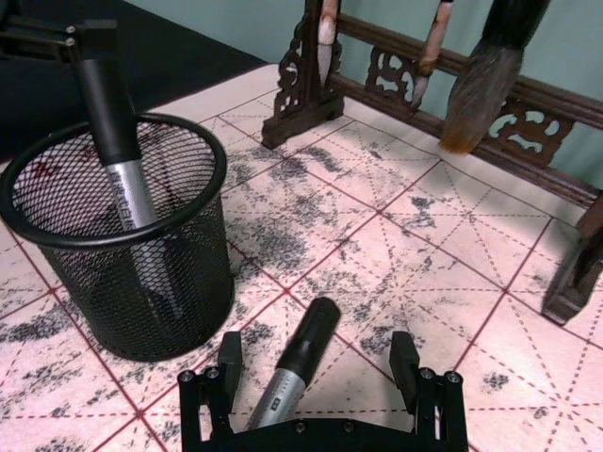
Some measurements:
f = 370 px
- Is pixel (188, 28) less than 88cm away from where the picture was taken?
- yes
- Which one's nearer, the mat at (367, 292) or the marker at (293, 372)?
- The marker.
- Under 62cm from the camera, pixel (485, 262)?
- yes
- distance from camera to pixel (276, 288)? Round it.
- I'd estimate 23cm.
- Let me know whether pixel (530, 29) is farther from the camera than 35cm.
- no
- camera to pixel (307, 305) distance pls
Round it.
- Roughly 22cm.
